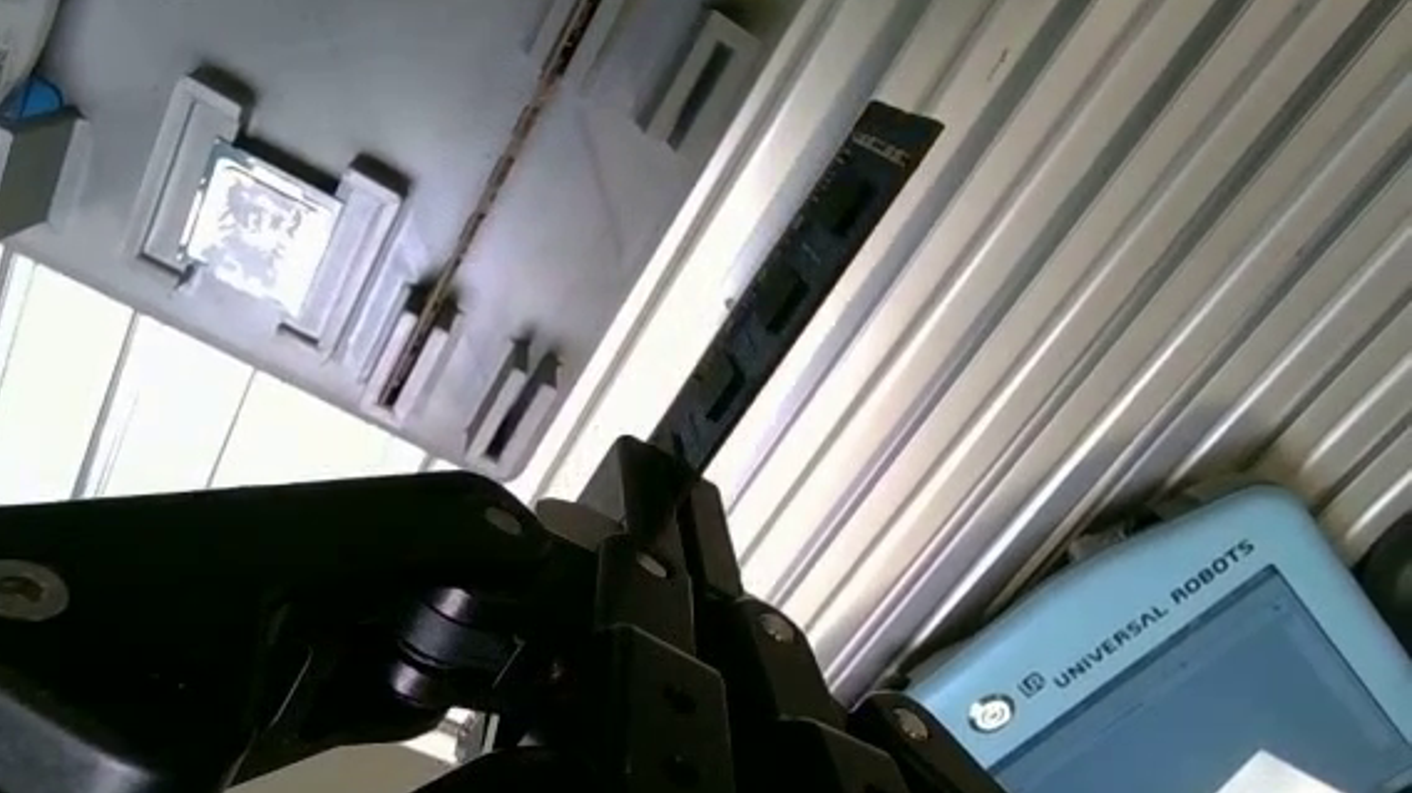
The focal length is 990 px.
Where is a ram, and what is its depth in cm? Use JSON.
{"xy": [814, 269], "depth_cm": 14.1}
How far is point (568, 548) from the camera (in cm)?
11.7
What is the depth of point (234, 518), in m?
0.088
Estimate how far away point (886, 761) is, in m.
0.096
